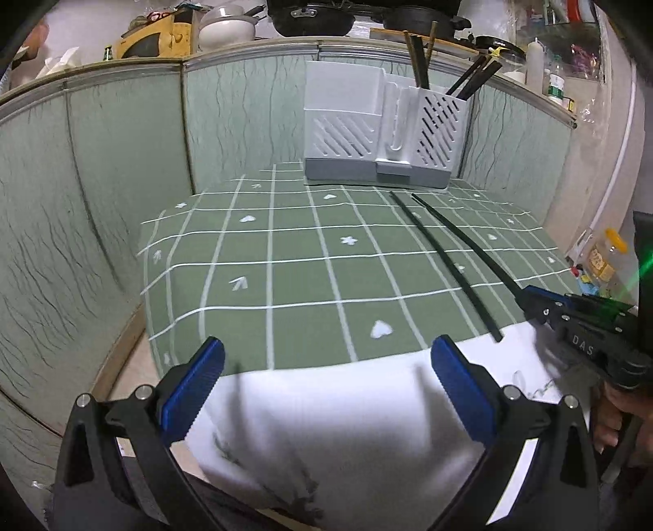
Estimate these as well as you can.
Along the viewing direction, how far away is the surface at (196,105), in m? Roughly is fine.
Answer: The depth is 0.60 metres.
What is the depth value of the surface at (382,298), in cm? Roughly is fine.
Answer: Around 18 centimetres.
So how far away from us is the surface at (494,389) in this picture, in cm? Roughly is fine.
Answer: About 6 centimetres from the camera.
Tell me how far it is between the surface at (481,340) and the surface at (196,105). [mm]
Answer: They're about 908 millimetres apart.
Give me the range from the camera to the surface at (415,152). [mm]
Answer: Depth: 325 millimetres.
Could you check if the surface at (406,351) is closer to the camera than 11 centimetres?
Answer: no
